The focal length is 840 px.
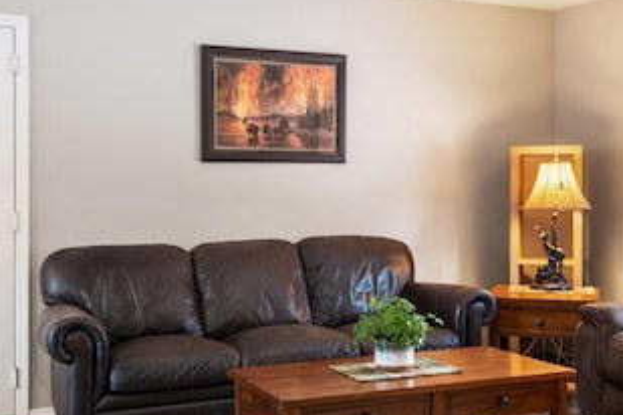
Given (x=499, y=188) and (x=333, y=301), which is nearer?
(x=333, y=301)

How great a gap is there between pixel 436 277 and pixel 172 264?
1.87 m

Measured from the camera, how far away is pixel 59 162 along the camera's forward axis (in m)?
4.51

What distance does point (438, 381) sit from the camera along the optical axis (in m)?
3.07

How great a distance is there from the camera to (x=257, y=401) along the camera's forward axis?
3.10 m

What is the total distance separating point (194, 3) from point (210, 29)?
0.17 m

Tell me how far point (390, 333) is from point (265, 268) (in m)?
1.50

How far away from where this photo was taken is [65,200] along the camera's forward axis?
178 inches

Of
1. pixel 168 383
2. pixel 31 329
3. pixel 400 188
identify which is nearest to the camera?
pixel 168 383

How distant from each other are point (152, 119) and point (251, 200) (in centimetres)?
74

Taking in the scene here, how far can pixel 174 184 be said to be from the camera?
4.77 metres

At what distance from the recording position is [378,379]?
3.10m

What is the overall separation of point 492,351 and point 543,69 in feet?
9.24

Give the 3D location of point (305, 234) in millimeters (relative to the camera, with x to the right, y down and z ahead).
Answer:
(-34, 164, 5121)

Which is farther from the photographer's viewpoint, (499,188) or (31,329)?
(499,188)

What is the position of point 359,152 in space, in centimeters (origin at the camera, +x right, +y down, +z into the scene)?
(30, -35, 526)

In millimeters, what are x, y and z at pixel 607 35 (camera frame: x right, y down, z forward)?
(1930, -1122, 5413)

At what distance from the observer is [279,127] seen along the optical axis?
198 inches

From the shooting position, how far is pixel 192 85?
4.81 metres

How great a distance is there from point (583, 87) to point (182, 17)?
8.92 feet

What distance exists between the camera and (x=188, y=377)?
3804 millimetres

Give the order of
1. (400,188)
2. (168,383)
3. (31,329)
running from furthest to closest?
(400,188)
(31,329)
(168,383)

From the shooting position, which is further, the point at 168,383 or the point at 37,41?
the point at 37,41
